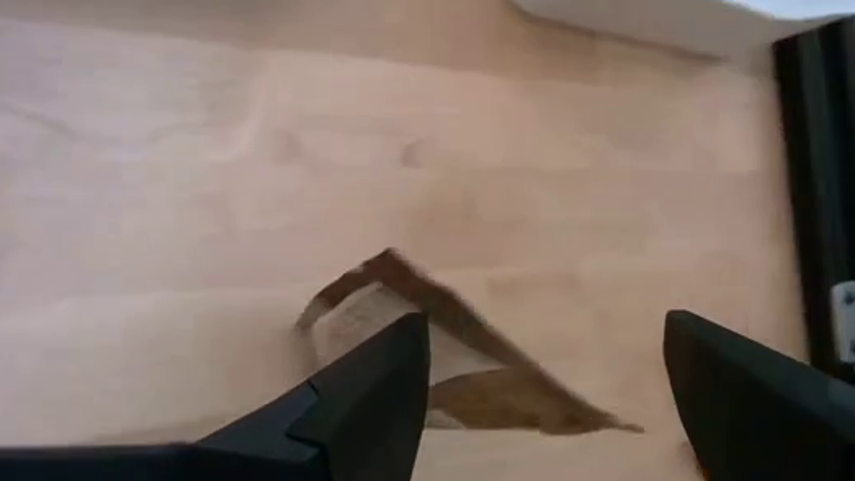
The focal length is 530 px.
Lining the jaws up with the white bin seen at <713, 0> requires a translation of 9.5 cm right and 8.0 cm up.
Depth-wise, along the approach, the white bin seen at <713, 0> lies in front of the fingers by 17.9 cm.
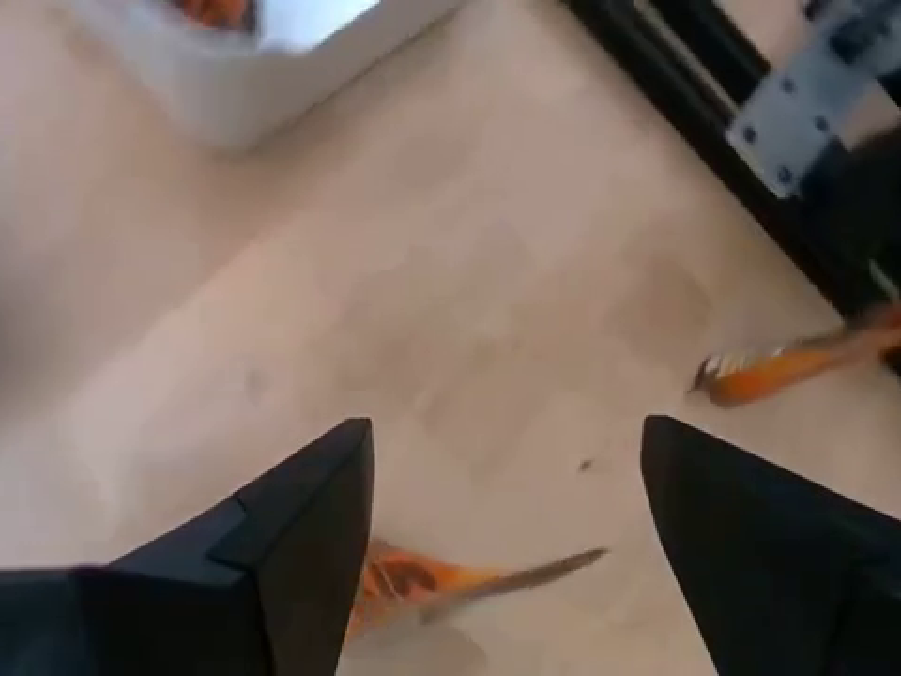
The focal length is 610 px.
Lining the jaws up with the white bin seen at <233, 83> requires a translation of 8.3 cm left and 6.9 cm up.
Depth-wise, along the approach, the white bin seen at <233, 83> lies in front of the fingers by 12.9 cm.
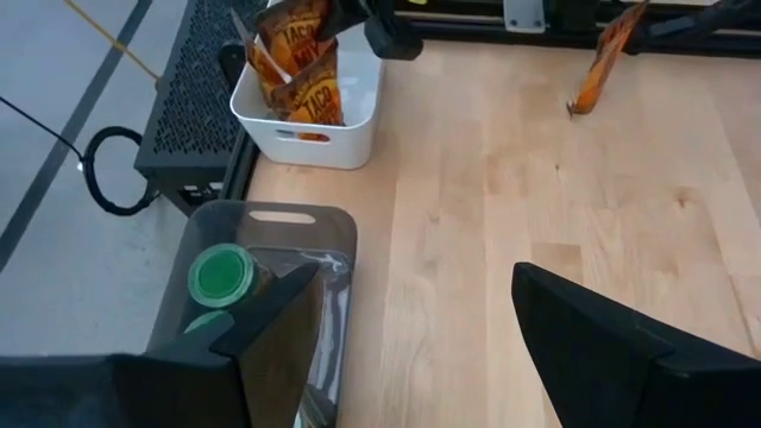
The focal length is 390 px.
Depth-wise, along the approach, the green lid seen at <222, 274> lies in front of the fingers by 13.3 cm.
